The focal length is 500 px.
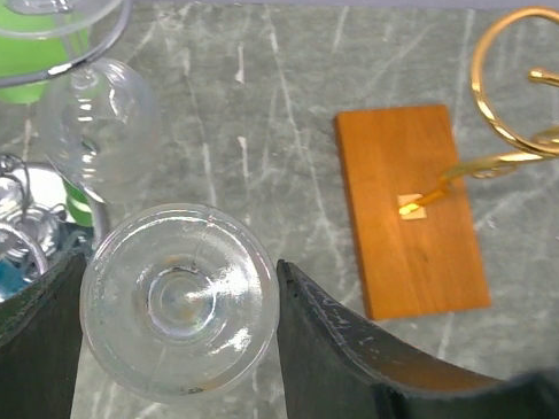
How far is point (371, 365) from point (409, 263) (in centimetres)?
44.6

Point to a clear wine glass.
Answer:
(179,300)

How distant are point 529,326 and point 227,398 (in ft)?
1.03

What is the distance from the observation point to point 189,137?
1.668ft

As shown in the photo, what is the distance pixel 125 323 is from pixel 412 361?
0.10 m

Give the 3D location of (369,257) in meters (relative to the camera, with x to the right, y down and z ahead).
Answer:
(0.084, 0.047, 0.500)

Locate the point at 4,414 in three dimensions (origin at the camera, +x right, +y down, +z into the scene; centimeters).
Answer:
(-4.4, 3.3, 7.4)

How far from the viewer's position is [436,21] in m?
0.60

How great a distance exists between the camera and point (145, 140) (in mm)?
268

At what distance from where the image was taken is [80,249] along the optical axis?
17.59 inches

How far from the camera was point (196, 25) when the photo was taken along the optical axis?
53.8 cm

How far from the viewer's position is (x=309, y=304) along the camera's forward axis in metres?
0.11

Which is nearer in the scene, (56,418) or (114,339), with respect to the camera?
(56,418)

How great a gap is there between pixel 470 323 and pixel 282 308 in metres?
0.45

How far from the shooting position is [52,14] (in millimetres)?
155

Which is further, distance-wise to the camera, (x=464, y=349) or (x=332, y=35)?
(x=332, y=35)

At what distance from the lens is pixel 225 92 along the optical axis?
1.731ft

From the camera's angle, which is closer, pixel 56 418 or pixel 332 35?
pixel 56 418
